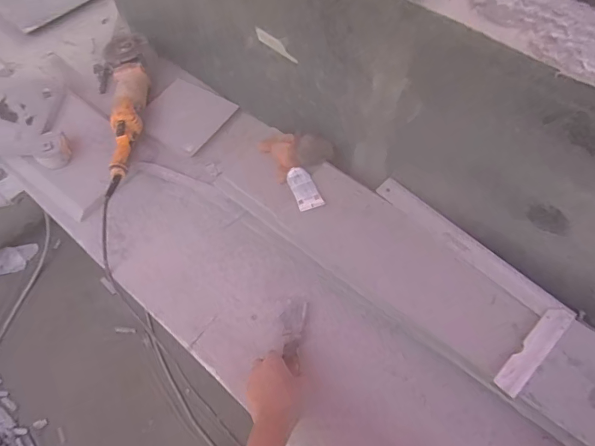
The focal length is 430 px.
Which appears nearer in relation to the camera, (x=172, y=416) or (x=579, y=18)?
(x=579, y=18)

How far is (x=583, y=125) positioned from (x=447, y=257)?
0.29 m

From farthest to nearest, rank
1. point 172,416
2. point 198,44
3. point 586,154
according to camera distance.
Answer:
1. point 172,416
2. point 198,44
3. point 586,154

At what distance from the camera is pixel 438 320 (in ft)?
2.19

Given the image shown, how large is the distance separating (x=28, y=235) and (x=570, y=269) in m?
1.77

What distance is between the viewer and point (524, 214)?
2.025 feet

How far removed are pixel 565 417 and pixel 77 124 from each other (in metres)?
1.06

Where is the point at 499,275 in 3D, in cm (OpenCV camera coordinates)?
(32.1, 8.3, 67.6)

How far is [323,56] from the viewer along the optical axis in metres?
0.67

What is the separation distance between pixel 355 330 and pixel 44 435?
1.22 m

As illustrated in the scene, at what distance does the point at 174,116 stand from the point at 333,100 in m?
0.42

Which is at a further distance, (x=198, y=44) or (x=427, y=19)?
(x=198, y=44)

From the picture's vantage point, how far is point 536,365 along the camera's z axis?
2.006 ft

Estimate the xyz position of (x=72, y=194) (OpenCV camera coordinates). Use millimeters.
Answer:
(-457, -57, 864)

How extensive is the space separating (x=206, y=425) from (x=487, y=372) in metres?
1.01

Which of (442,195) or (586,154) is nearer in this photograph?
(586,154)

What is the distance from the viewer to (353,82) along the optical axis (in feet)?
2.17

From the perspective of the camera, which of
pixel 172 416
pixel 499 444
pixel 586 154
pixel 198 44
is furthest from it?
pixel 172 416

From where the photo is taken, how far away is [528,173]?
55.7 centimetres

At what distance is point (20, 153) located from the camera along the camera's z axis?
2.915 ft

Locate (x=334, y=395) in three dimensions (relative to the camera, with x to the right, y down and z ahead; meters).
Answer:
(0.059, 0.277, 0.682)

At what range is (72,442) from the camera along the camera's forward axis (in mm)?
1356

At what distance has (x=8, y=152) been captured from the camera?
897 millimetres
